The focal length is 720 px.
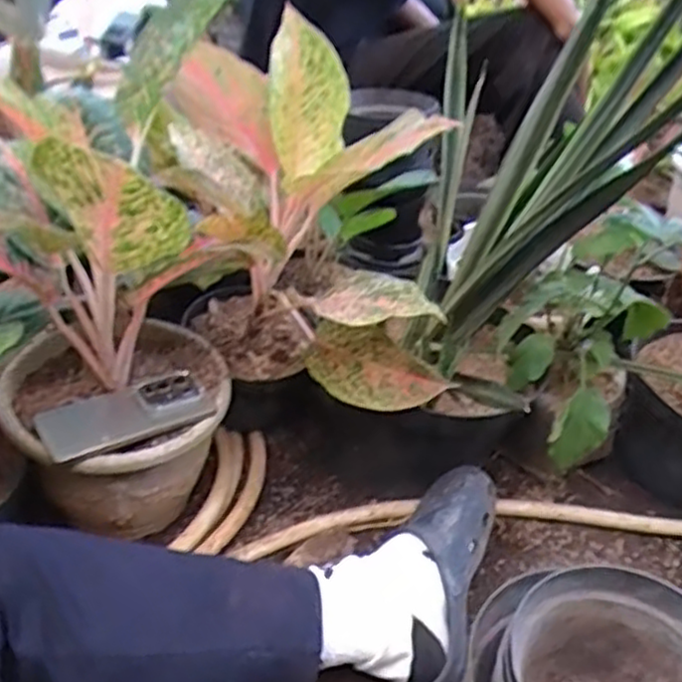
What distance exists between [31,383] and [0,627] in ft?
1.115

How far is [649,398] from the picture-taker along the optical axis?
899 mm

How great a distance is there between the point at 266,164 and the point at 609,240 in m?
0.400

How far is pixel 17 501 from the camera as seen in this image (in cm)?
71.1

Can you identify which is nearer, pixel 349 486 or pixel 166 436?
pixel 166 436

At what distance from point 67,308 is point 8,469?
181 mm

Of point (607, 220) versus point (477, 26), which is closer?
point (607, 220)

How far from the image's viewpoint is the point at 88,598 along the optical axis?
21.26 inches

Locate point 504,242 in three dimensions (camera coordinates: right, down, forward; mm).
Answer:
(170, -103, 742)

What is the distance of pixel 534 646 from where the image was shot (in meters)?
0.597

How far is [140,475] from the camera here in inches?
28.54

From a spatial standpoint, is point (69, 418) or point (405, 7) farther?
point (405, 7)

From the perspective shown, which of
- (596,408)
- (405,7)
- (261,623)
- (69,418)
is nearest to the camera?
(261,623)

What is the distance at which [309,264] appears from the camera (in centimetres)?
103.2

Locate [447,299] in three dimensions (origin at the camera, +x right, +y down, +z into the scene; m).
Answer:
(0.123, -0.048, 0.826)

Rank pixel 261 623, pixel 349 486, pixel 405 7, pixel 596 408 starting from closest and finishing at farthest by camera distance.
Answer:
pixel 261 623
pixel 596 408
pixel 349 486
pixel 405 7

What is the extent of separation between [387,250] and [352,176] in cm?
36.5

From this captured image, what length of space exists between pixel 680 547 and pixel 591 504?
4.49 inches

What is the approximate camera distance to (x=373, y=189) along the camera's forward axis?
0.913 metres

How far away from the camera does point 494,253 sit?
2.478 ft

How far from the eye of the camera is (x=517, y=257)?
29.64 inches

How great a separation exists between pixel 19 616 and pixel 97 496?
0.752ft

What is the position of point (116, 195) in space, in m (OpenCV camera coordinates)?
(-0.162, -0.105, 0.518)
